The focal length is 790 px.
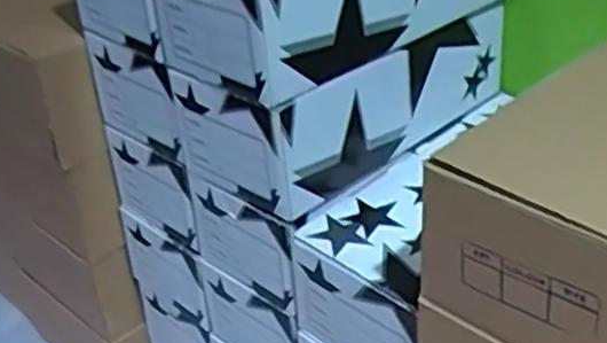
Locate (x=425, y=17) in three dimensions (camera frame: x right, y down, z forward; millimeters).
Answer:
(92, -116, 604)

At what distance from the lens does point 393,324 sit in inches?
20.84

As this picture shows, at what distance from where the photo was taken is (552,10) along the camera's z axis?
2.135 ft

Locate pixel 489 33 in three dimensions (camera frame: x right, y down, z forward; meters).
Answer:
(0.157, -0.116, 0.679)

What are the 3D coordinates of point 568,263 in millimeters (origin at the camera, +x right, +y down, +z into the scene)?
(129, 44, 389)

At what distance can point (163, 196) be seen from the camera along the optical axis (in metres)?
0.706

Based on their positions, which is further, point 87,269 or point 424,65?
point 87,269

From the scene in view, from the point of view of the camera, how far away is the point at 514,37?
0.687 m

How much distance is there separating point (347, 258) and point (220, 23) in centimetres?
18.1

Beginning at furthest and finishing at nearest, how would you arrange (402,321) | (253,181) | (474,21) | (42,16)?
(42,16) > (474,21) > (253,181) > (402,321)

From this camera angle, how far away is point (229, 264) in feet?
2.211

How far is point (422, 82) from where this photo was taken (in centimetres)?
63.3

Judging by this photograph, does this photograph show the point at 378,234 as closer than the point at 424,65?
Yes

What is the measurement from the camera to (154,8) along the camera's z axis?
57.5 cm

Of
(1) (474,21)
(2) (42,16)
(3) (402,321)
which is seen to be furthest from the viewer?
(2) (42,16)

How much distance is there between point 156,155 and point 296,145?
0.586 ft

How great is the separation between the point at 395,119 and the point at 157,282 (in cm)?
32.5

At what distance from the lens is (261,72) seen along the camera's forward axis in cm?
51.6

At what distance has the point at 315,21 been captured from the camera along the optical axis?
1.702ft

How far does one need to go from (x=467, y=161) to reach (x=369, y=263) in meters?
0.140

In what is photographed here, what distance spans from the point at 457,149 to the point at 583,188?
0.068m

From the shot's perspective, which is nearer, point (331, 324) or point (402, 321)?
point (402, 321)

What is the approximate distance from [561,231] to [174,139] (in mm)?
348
